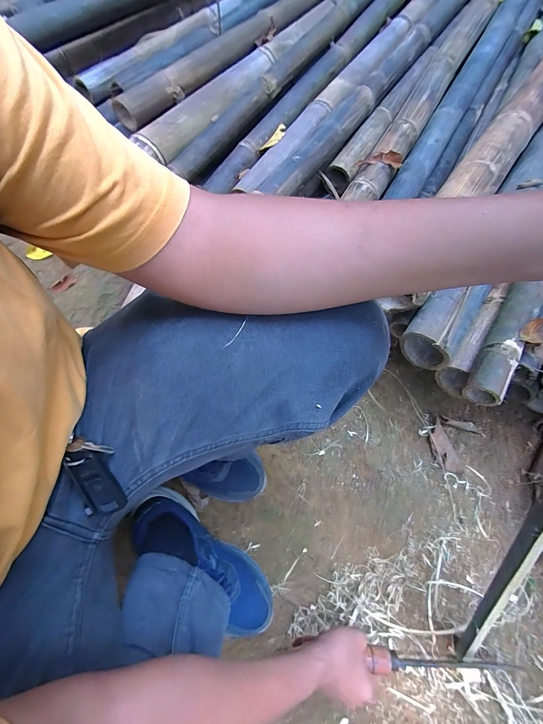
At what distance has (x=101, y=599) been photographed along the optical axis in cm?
32.9

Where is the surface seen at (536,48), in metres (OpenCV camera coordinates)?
(0.777, -0.914, 0.960)

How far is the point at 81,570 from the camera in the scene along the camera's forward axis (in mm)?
312

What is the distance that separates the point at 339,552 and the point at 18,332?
0.591 meters

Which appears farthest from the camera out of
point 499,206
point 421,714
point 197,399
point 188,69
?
point 188,69

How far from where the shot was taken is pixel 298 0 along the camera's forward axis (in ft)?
3.541

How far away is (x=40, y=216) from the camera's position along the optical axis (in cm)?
22.2

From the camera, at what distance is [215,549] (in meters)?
0.487

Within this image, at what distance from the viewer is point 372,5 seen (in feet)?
3.301

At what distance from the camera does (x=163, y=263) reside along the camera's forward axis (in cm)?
25.8

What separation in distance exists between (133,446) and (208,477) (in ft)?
0.894

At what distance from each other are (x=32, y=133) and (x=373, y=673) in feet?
2.162

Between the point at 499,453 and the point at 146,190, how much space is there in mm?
751

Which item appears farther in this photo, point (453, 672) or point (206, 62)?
point (206, 62)

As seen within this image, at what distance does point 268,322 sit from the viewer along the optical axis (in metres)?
0.271

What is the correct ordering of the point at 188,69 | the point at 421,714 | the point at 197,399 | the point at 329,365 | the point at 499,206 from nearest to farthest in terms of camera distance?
1. the point at 499,206
2. the point at 329,365
3. the point at 197,399
4. the point at 421,714
5. the point at 188,69

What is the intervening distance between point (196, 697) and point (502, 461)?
2.158ft

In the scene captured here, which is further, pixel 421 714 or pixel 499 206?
pixel 421 714

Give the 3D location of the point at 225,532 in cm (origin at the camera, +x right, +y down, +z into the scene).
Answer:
(-8.8, 32.3, 57.2)

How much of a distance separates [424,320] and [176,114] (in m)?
0.832

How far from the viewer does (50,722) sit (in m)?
0.182

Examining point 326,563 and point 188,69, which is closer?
point 326,563

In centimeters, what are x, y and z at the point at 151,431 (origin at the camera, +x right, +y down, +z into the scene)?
(-11.8, 6.9, 30.2)
